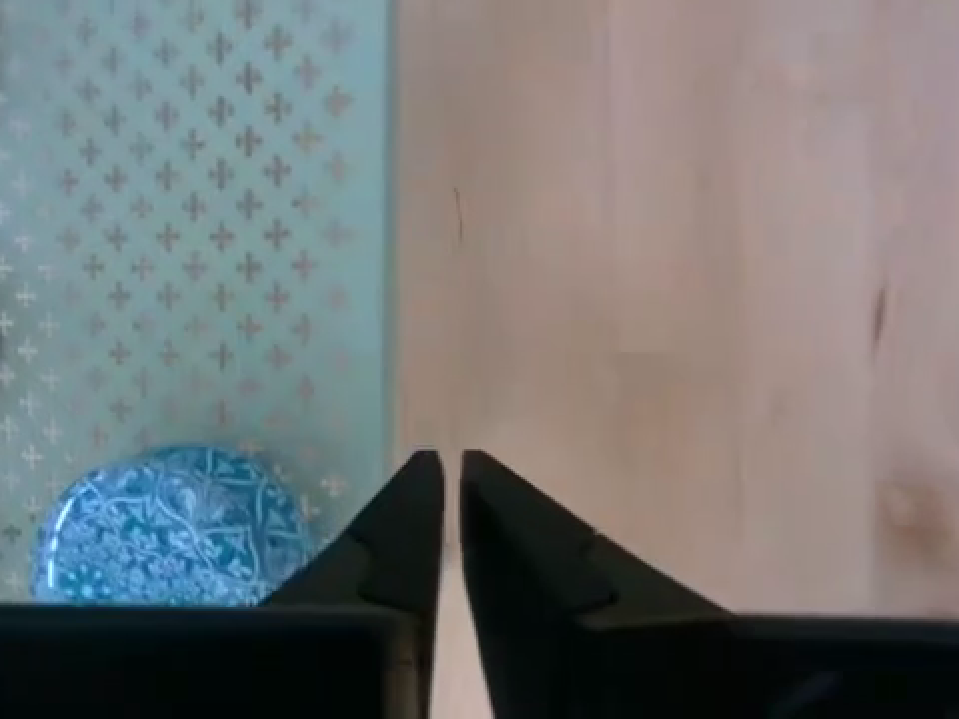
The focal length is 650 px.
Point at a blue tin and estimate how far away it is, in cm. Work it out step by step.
Location: (170, 524)
Edge pixels: (46, 522), (307, 528)
Apparent span = sqrt((307 - 46)^2 + (528 - 522)^2) = 261 px
Physical span: about 6.1 cm
Distance = focal length * physical span / apparent span = 650 * 6.1 / 261 = 15.2 cm
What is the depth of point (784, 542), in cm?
26.8
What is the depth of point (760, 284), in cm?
26.3
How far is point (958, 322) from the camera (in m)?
0.247
